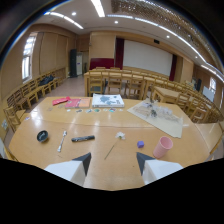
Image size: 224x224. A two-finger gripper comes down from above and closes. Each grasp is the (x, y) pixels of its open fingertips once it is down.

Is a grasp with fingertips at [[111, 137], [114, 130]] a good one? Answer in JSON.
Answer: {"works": false, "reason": "misses"}

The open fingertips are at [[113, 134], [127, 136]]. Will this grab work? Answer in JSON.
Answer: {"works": true}

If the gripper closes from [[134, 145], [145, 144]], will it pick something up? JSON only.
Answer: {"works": true}

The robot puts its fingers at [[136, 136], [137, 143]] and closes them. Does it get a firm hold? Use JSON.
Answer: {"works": false, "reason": "finger_hits_object"}

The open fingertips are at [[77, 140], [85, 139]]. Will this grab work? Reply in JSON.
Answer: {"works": false, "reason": "too_narrow"}

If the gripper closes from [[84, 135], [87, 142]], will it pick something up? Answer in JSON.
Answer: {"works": true}

